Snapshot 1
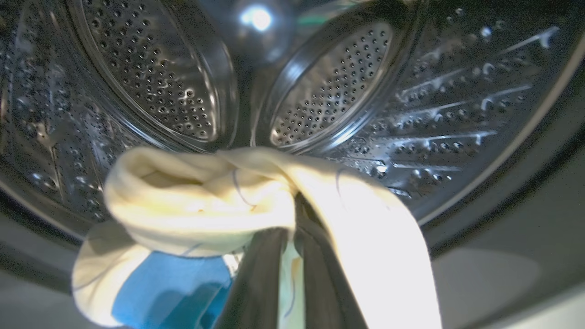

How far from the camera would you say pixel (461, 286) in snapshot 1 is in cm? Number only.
14.2
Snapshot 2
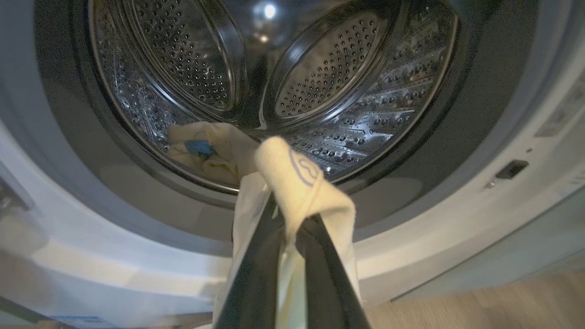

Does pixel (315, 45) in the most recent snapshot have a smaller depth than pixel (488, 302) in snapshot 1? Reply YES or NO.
NO
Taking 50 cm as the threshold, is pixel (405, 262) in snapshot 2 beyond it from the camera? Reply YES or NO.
NO
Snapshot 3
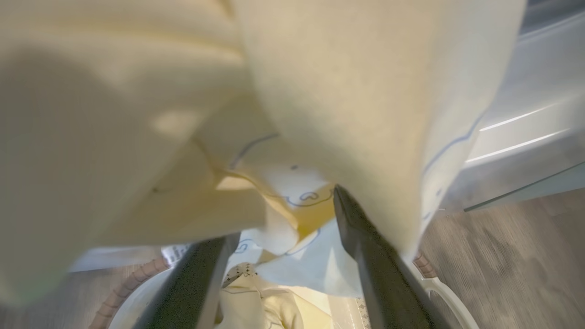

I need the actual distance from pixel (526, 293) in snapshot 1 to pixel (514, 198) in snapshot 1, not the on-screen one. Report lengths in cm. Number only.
5.5
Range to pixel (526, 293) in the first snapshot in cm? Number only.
11.6
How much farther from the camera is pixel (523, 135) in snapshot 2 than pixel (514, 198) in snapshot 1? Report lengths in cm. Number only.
3.1
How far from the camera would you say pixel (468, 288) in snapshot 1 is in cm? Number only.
13.9
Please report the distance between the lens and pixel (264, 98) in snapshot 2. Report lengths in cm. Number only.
52.3
